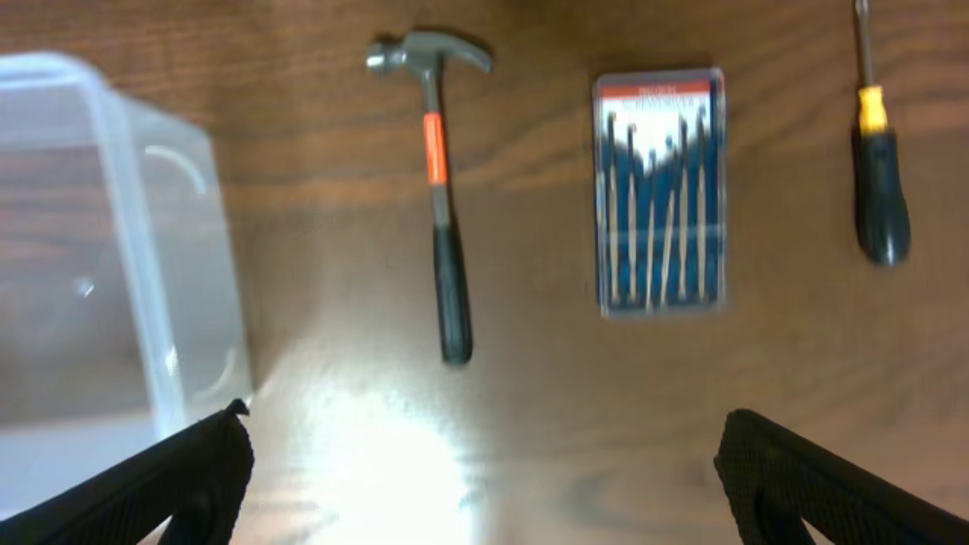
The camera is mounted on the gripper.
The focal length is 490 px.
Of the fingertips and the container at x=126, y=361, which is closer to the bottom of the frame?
The fingertips are closer to the bottom edge than the container at x=126, y=361.
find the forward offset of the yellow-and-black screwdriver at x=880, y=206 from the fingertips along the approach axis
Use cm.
Still 19.2 cm.
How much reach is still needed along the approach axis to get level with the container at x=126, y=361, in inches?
Something like 6.5 in.
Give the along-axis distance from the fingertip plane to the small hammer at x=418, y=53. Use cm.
The small hammer at x=418, y=53 is 22.0 cm ahead.
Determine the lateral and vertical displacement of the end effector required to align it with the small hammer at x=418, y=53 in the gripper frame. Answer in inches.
Shift 1.4 in to the left and 2.7 in up.
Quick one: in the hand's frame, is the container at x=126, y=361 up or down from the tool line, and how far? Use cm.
For the arm to point straight at the container at x=126, y=361, its up/down shift in the tool frame is 9.6 cm down.
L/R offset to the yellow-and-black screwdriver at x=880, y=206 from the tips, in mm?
About 223 mm to the right, I think.
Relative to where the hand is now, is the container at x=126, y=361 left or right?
Easy: left.
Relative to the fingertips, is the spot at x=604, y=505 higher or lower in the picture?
In the picture, the spot at x=604, y=505 appears lower than the fingertips.
